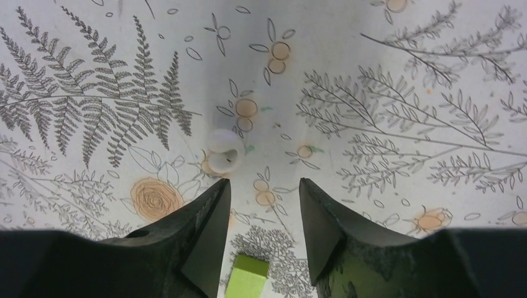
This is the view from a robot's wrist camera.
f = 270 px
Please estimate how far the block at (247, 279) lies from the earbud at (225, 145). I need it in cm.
The distance is about 9.9 cm.
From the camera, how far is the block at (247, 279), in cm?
Looks like 19.1 cm.
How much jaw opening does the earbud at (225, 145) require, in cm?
I'd say 2.1 cm.
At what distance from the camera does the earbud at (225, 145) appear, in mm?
Looks like 167 mm.
